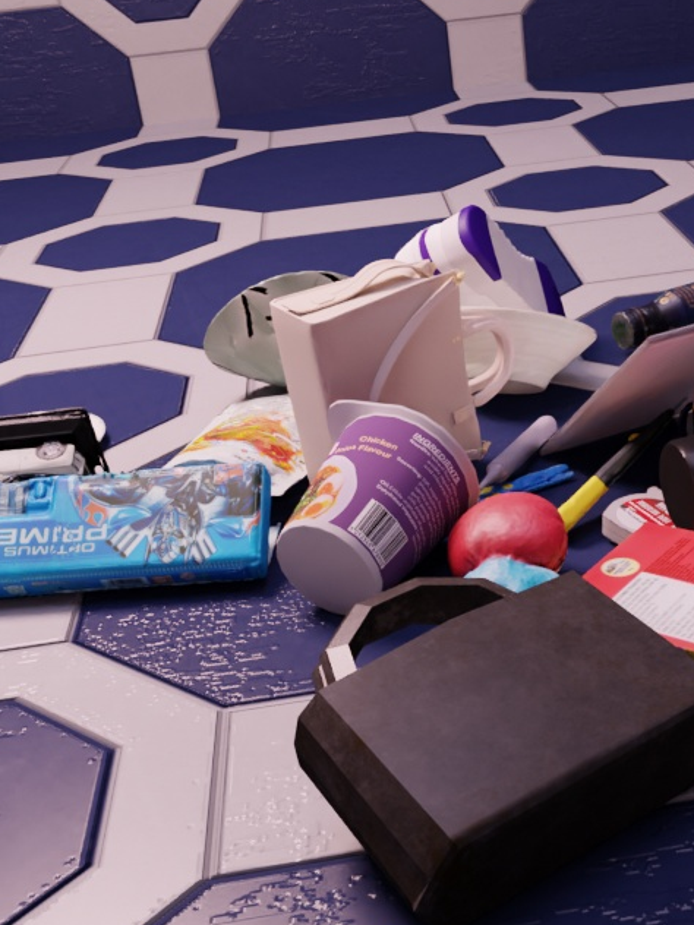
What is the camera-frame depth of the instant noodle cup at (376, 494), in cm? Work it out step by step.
Edge pixels: (419, 412), (338, 615)
True span parallel to the image plane ≈ 15.9 cm
Span in pixels = √((419 − 338)² + (615 − 412)²) = 219 px
Focal length ≈ 1340 px
Distance from the camera = focal length × true span / span in pixels = 1340 × 15.9 / 219 = 97.3 cm
